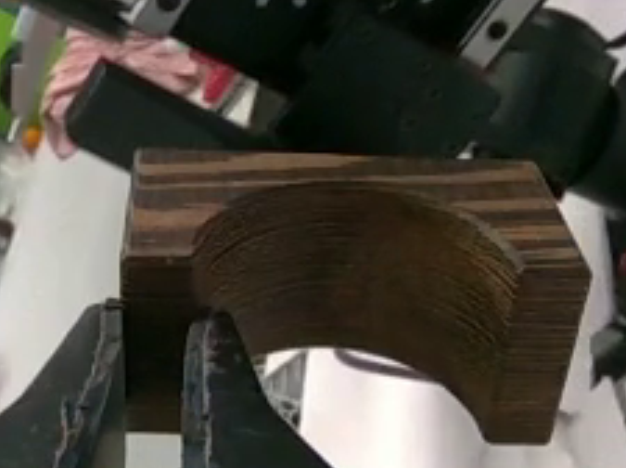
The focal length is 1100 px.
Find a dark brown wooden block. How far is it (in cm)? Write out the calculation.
Pixel: (435, 266)
Edges: (125, 289), (583, 304)
Size in pixels = √((583 - 125)² + (304 - 289)²) = 458 px
Physical size ≈ 5.9 cm
Depth = focal length · physical size / size in pixels = 1100 · 5.9 / 458 = 14.2 cm
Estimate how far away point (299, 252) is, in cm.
15.8
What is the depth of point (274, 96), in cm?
30.2
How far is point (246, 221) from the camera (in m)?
0.152
